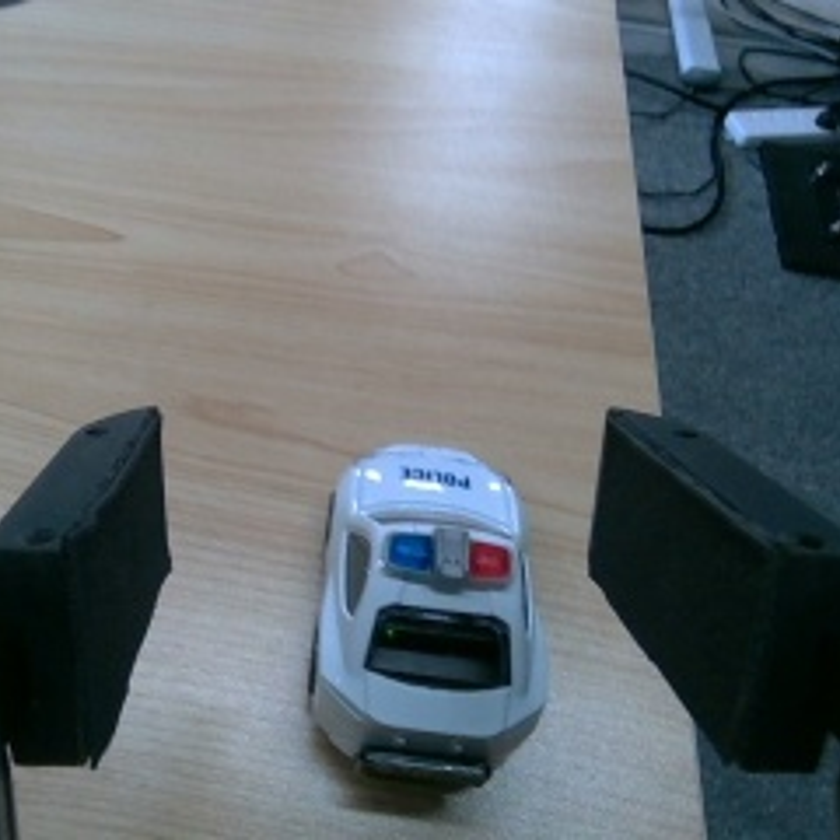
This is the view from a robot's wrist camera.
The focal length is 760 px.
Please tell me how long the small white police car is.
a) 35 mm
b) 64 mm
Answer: b
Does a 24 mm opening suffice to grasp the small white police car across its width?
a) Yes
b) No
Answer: b
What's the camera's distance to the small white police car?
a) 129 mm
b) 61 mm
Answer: a
